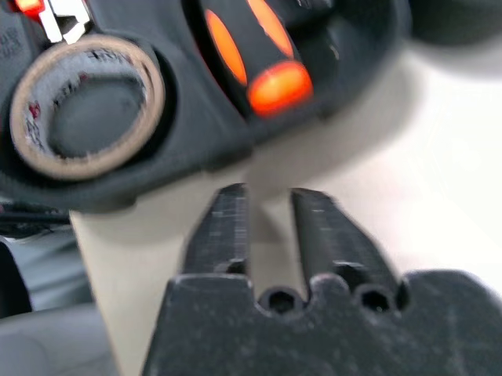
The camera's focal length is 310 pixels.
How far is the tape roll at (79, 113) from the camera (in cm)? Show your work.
Actual size: about 5.3 cm
Edge pixels: (29, 164), (142, 50)
Apparent size = sqrt((142 - 29)^2 + (164 - 50)^2) = 161 px
Distance from the camera = focal length * actual size / apparent size = 310 * 5.3 / 161 = 10.2 cm
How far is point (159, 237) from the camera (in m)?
0.111
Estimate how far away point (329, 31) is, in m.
0.116
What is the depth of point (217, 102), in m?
0.107
